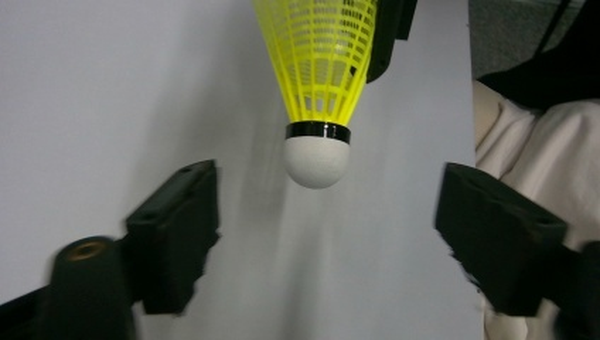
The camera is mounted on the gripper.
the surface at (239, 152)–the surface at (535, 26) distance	136.7 cm
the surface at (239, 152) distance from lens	21.0 cm
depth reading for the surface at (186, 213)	7.3 cm
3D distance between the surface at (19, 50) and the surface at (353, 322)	30.3 cm
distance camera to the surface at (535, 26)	110.4 cm
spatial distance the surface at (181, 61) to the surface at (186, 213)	19.2 cm
